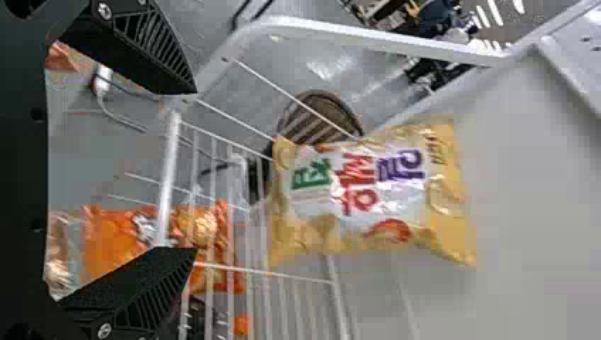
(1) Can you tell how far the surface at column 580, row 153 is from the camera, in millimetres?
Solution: 301 mm
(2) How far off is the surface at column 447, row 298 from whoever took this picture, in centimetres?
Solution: 33.9 cm
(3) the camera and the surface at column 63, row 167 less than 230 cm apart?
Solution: Yep
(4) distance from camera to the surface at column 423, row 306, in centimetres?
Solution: 35.2 cm
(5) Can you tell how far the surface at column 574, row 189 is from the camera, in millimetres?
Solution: 295 mm
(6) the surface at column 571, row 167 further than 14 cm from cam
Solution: Yep
